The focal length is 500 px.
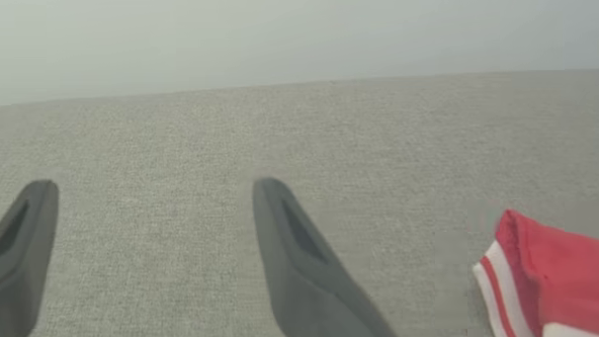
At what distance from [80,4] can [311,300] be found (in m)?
0.619

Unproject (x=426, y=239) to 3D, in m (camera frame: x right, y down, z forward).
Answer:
(0.065, 0.037, 0.282)

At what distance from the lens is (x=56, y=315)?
227mm

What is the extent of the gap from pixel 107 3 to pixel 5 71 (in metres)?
0.186

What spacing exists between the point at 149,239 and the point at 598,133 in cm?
30.5

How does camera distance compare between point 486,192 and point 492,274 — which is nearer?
point 492,274

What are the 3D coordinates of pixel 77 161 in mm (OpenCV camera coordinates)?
(-165, -5, 347)

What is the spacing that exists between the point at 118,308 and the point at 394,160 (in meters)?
0.200

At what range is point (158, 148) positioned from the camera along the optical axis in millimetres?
362

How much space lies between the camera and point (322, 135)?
1.231ft

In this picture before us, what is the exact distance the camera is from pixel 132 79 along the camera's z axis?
0.648 meters

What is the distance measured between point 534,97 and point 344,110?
0.472 ft

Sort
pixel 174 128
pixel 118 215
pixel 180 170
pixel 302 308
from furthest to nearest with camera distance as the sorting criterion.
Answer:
pixel 174 128 → pixel 180 170 → pixel 118 215 → pixel 302 308

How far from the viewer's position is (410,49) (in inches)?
26.60

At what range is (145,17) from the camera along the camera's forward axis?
1.986 ft

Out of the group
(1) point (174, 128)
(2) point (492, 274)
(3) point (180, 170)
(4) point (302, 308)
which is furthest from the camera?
(1) point (174, 128)

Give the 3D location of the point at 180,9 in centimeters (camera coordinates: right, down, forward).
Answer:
(-14.6, -20.2, 60.6)

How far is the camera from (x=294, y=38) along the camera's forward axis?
25.46 inches

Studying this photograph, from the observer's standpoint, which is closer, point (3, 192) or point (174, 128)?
point (3, 192)

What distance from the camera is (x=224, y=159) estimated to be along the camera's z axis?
0.347 m

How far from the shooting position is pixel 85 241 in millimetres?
270

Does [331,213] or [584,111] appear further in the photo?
[584,111]

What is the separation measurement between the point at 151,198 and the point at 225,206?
0.050 metres
